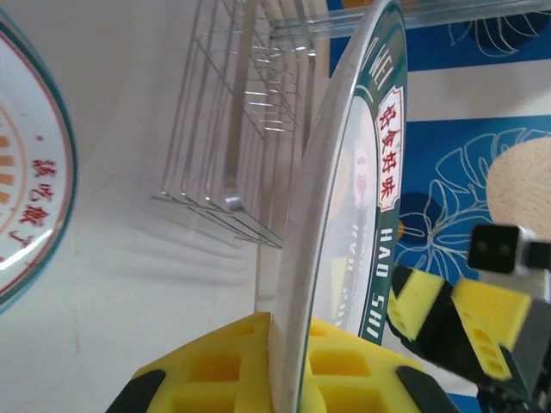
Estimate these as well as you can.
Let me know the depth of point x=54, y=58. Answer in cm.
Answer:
25.3 cm
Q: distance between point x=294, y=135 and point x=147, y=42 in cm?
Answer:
45.6 cm
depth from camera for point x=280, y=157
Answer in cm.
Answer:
78.5 cm
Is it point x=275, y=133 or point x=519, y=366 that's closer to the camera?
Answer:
point x=519, y=366
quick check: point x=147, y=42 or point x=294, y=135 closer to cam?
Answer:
point x=147, y=42
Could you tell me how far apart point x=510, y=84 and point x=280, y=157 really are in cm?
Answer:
49.2 cm
